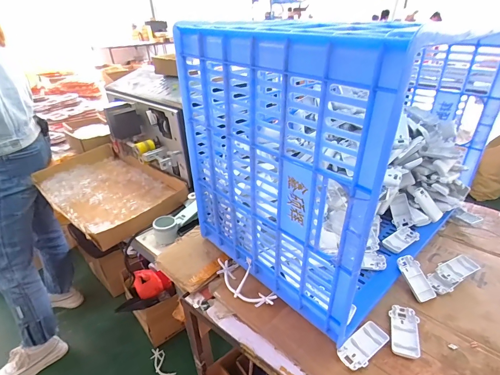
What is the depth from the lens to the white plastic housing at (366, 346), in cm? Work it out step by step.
Opposite edges: (380, 328), (345, 365)
Actual span across the view ~ 9.1 cm
Span in the image = sqrt((380 - 345)**2 + (365 - 328)**2) = 51 px
Focal length ~ 300 px
Depth = focal length * actual span / span in the image = 300 * 9.1 / 51 = 53.5 cm
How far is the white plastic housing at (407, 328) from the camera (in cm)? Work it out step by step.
Opposite edges: (404, 307), (406, 358)
Actual span across the view ~ 9.4 cm
Span in the image = sqrt((406 - 404)**2 + (358 - 307)**2) = 51 px
Depth = focal length * actual span / span in the image = 300 * 9.4 / 51 = 55.3 cm
